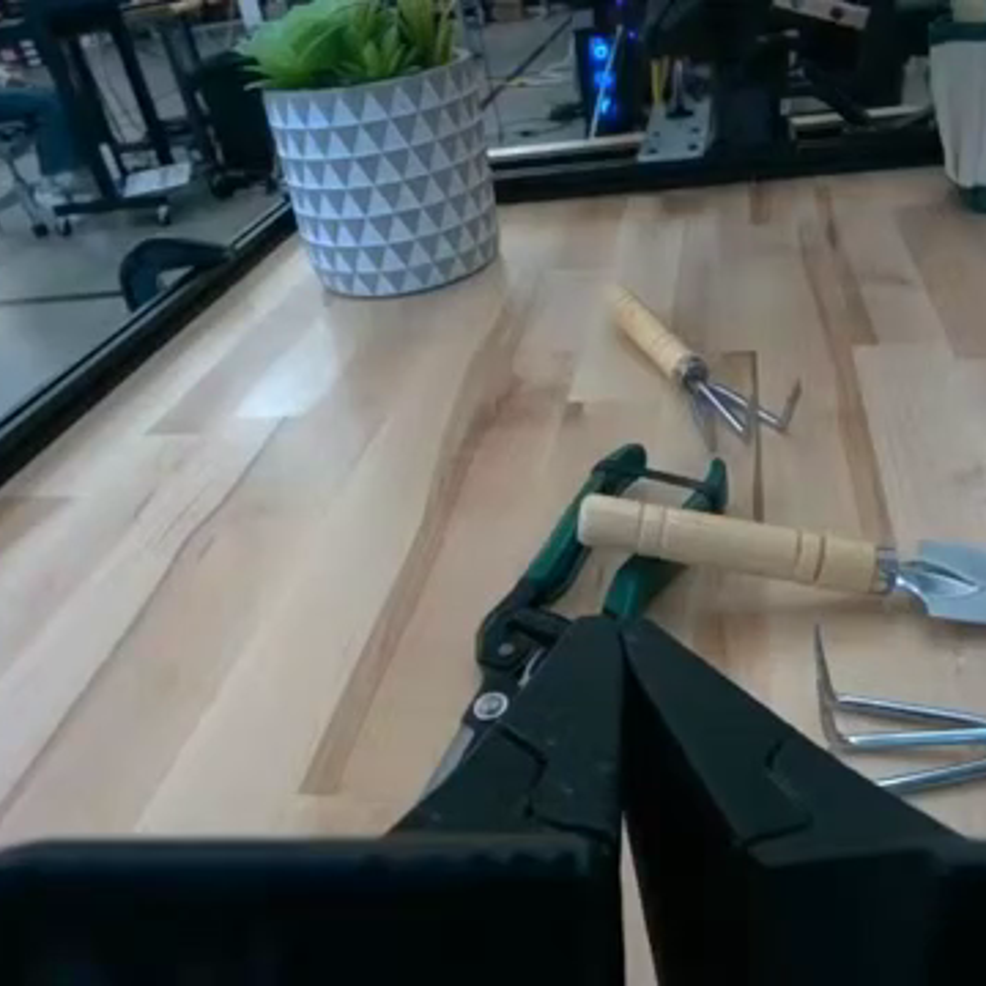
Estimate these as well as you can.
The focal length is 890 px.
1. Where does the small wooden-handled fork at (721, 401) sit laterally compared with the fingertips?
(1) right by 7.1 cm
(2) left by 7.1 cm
(1)
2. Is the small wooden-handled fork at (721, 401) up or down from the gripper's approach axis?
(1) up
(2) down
(2)
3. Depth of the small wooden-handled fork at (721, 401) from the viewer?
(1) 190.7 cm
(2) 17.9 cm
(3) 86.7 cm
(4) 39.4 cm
(4)
